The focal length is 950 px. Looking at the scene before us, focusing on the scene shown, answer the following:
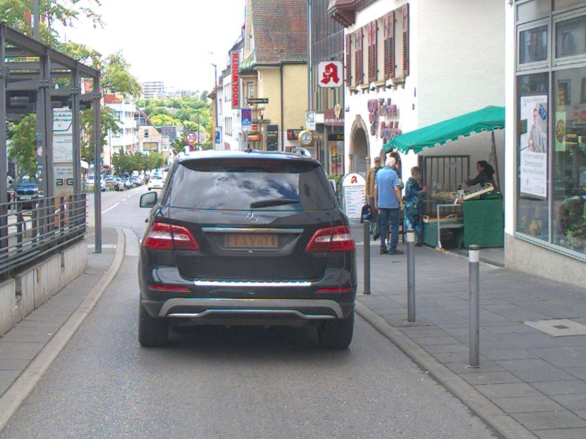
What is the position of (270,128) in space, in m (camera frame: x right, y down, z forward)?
(-1.37, -5.12, 55.76)

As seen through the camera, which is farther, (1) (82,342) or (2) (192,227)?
(1) (82,342)

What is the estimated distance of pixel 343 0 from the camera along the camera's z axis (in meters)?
27.4

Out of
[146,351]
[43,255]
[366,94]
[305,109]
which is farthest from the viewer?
[305,109]

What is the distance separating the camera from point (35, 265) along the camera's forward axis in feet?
34.4

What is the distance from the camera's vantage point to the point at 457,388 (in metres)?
7.15

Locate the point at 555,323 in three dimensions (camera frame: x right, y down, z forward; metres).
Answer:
(2.55, 0.96, 9.58)

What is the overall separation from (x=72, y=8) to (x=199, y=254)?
53.4 feet

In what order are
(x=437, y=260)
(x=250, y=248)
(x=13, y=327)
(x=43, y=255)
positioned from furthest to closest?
(x=437, y=260), (x=43, y=255), (x=13, y=327), (x=250, y=248)

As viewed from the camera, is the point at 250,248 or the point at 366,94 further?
the point at 366,94

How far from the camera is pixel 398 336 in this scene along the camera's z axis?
918 centimetres

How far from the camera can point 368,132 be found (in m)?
26.2

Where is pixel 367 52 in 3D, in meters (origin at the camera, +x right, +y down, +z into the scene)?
(2.09, -4.47, 26.69)

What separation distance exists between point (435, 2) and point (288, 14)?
38.0m

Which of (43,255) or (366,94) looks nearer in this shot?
(43,255)

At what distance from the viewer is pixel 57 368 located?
742 cm

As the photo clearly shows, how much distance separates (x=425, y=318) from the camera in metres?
10.2

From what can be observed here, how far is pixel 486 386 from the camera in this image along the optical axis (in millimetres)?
7007

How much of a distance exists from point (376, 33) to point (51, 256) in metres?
15.0

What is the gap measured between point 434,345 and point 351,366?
1.05 meters

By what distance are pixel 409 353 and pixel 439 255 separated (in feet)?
30.8

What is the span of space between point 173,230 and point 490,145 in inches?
559

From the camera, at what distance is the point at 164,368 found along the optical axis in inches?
302
